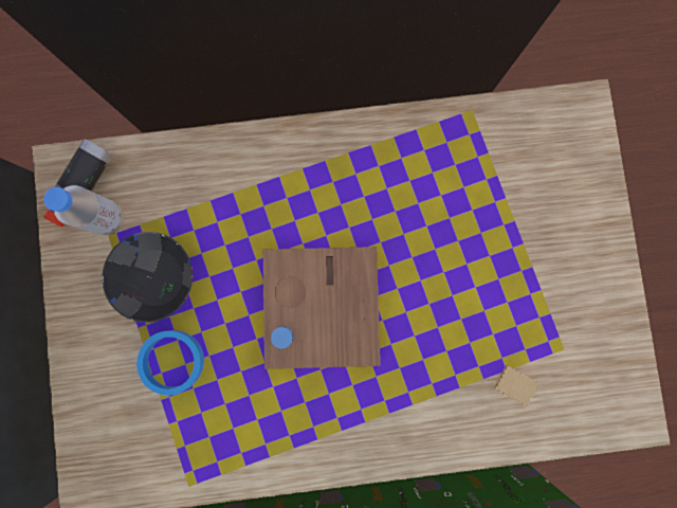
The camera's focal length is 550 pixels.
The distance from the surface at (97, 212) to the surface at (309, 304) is 32.4cm.
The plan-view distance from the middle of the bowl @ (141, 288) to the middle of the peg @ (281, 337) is 21.6cm.
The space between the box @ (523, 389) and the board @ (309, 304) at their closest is 17.7cm.
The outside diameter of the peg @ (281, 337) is 3.0cm.
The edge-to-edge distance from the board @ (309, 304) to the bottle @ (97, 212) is 22.3cm.
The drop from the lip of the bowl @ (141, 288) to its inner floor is 3.4cm.
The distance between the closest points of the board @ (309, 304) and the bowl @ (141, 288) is 10.2cm.
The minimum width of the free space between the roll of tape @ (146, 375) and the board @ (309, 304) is 9.4cm.
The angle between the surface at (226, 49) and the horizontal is 90 deg.
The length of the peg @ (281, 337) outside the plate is 2.5cm.
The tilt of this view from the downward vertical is 5 deg.
